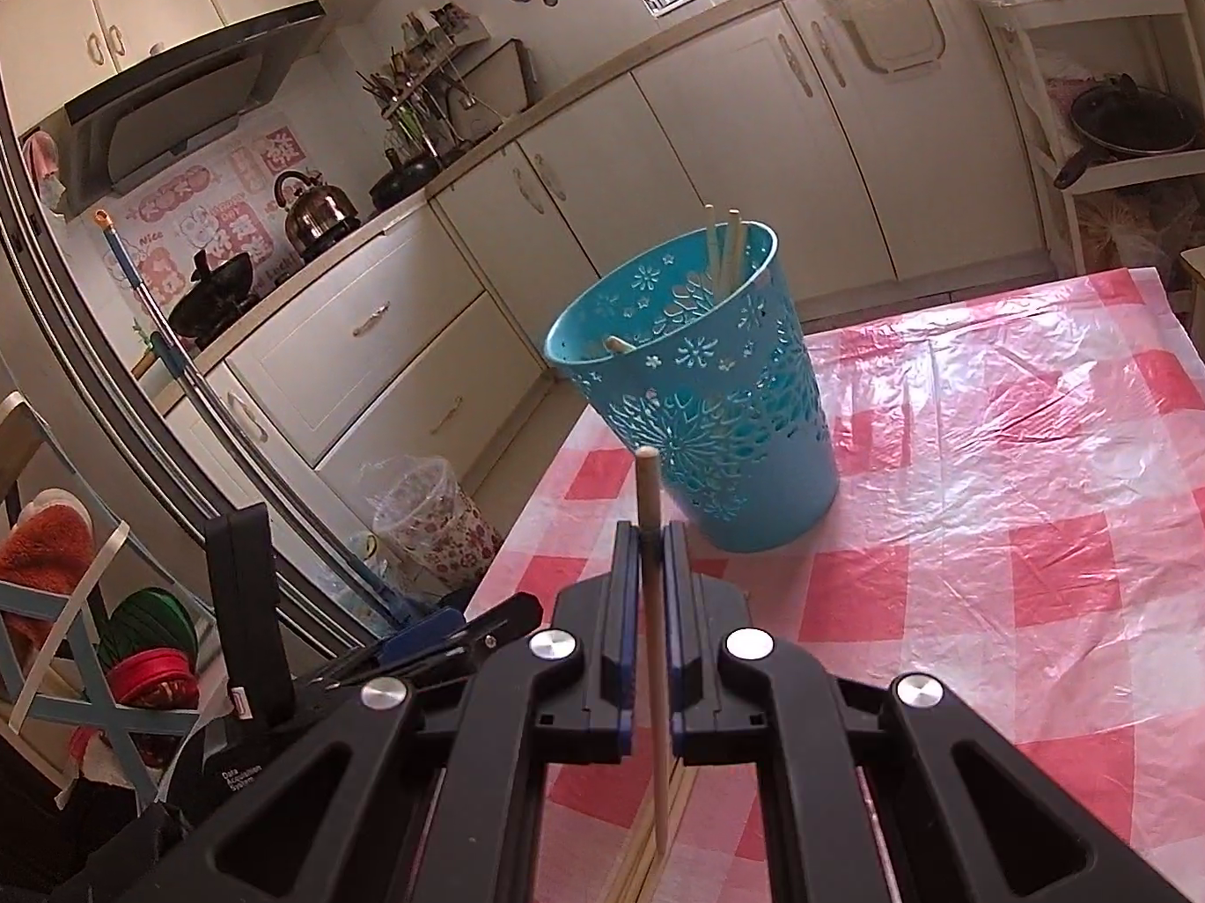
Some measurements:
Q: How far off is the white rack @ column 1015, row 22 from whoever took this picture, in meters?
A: The depth is 0.504m.
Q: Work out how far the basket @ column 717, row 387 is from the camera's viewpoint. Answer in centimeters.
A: Roughly 23.6cm.
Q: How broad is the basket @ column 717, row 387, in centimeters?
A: Around 10.6cm across.
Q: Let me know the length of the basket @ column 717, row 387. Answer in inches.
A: Roughly 7.5in at its longest.
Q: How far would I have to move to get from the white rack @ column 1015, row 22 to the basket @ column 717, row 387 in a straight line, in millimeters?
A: 799mm or so.
